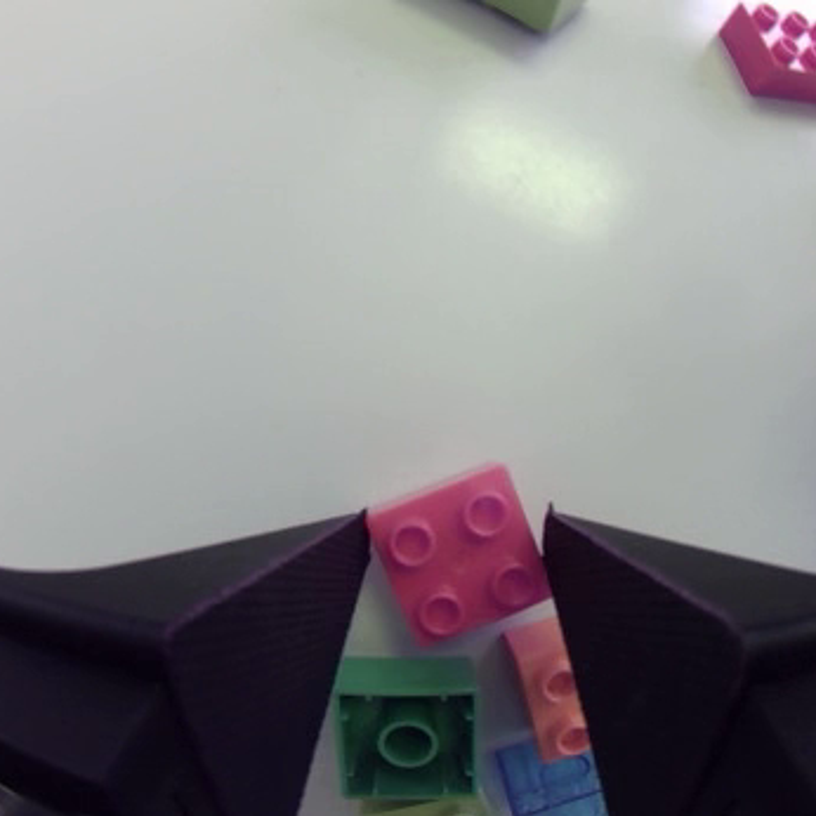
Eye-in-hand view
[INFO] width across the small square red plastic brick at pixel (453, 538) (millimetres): 30
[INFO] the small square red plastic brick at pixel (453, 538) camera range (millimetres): 104
